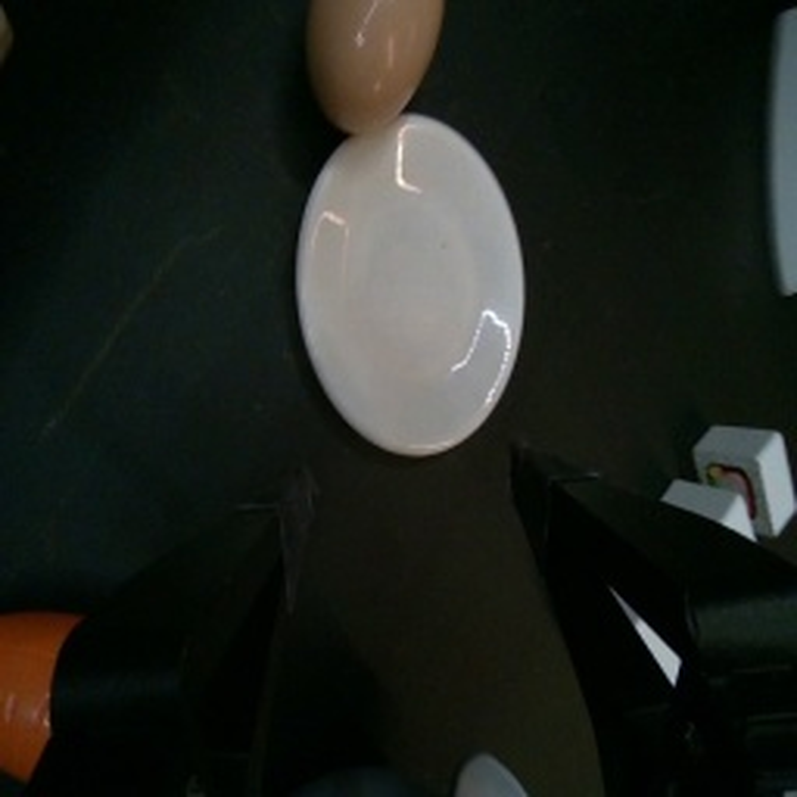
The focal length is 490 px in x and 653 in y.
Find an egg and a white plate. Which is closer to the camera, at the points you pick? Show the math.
Egg: pixel (372, 51), depth ~ 16.5 cm
White plate: pixel (415, 287), depth ~ 20.6 cm
Compare the depths: 16.5 < 20.6
Closer: egg
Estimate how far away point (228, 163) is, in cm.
18.1
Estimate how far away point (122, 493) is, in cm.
16.5
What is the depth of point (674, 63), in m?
0.29
